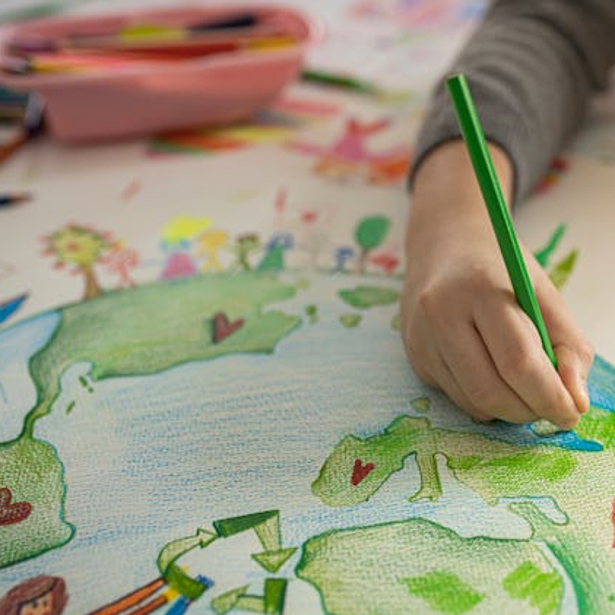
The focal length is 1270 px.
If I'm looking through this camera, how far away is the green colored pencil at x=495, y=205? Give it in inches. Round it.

That's 22 inches.

